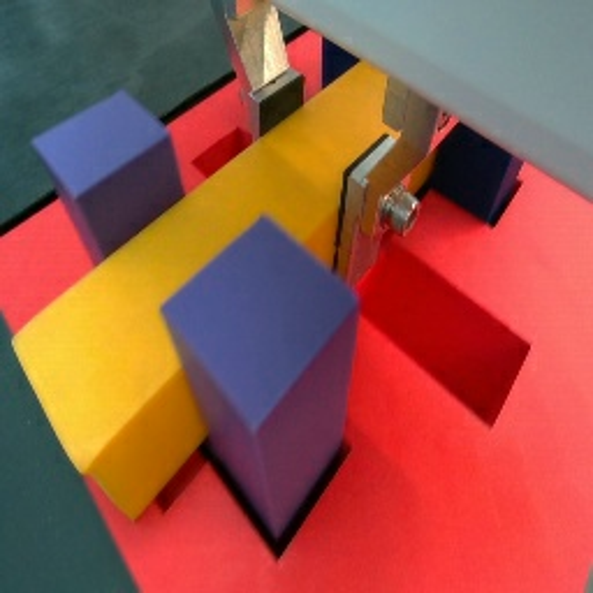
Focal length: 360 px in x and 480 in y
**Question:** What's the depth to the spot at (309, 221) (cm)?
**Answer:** 11.1cm

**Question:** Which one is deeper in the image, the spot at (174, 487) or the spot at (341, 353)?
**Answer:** the spot at (174, 487)

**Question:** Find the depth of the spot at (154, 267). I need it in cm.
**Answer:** 10.1cm

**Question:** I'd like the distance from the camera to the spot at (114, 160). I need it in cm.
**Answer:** 10.1cm

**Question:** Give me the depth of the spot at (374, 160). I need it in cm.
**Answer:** 10.8cm

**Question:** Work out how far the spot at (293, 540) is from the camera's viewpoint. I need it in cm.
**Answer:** 10.3cm

